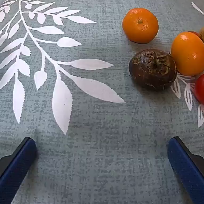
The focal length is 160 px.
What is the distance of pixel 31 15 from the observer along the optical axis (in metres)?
0.213

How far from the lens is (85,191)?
0.306ft

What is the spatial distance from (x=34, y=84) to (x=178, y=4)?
0.254 metres

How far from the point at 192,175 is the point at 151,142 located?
0.141 ft

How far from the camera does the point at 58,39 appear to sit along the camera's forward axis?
0.581ft

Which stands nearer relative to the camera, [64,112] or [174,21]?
[64,112]

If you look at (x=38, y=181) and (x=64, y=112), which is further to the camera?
(x=64, y=112)

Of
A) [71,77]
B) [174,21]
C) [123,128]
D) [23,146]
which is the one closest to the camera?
[23,146]

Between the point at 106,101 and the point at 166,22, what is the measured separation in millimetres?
149

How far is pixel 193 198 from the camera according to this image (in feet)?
0.215

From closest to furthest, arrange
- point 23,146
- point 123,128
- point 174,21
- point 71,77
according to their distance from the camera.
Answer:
point 23,146 < point 123,128 < point 71,77 < point 174,21

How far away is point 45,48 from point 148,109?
0.127 meters

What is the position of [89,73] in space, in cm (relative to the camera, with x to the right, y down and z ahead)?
(-1.2, -2.6, 14.7)

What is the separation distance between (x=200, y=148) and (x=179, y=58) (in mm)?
79

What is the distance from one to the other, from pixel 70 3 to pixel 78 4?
0.015 m

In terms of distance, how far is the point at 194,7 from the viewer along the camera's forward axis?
8.53 inches

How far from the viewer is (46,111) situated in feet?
0.417

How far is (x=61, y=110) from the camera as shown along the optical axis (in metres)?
0.127

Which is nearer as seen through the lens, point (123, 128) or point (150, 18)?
point (123, 128)

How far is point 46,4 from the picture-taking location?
0.750 ft

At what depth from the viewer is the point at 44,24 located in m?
0.196

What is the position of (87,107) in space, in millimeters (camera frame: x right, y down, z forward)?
(-11, 4, 128)

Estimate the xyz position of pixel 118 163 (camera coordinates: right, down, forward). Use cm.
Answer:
(1.1, 4.1, 10.4)
